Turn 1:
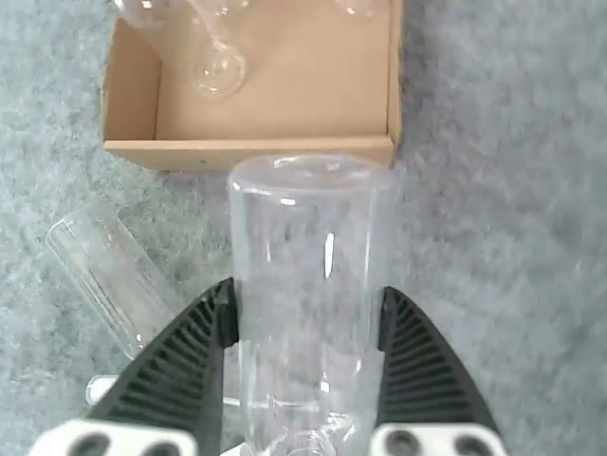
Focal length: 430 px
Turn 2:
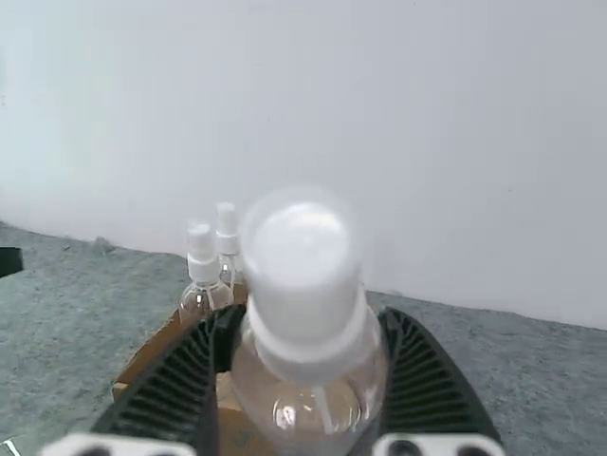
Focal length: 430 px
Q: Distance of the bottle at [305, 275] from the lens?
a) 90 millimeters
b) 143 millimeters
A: a
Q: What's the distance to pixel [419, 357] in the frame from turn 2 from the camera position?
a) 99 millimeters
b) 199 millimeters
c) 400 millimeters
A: a
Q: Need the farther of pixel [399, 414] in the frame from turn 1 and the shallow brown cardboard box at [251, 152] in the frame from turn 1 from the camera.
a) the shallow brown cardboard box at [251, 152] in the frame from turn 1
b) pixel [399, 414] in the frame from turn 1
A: a
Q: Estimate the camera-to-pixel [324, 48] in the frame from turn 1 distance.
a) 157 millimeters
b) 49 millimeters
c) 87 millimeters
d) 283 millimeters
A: d
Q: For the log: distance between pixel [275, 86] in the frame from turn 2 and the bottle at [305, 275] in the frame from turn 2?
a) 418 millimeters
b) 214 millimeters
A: a
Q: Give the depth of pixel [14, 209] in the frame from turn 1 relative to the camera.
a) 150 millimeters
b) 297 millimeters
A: b
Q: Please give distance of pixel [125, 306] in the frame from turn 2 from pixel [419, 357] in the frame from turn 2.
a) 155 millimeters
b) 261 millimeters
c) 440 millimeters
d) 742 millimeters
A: c
